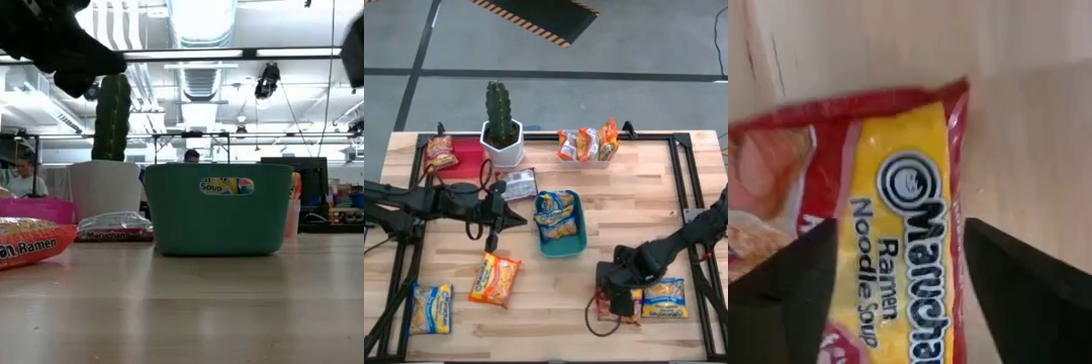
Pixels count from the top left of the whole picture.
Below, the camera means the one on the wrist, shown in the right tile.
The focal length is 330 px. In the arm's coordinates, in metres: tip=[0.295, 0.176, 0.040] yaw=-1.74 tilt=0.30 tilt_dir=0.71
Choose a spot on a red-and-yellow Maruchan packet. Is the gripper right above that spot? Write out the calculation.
Red-and-yellow Maruchan packet: pixel (861, 192)
Spot straight below the gripper: (915, 224)
Offset right in the picture: about -0.020 m
Offset up in the picture: about 0.011 m
Picture right, in the arm's axes = (cos(yaw), sin(yaw)) = (cos(-1.74), sin(-1.74)) = (-0.168, -0.986)
Picture up, in the arm's axes = (-sin(yaw), cos(yaw)) = (0.986, -0.168)
Move = offset right * picture right + offset up * picture up = -0.020 * (-0.168, -0.986) + 0.011 * (0.986, -0.168) = (0.014, 0.018) m
Target = tip + move = (0.295, 0.176) + (0.014, 0.018) = (0.309, 0.194) m
Distance to move = sqrt(0.014^2 + 0.018^2) = 0.023 m
Lined up (within 0.02 m)? 0.023 >= 0.02, so no
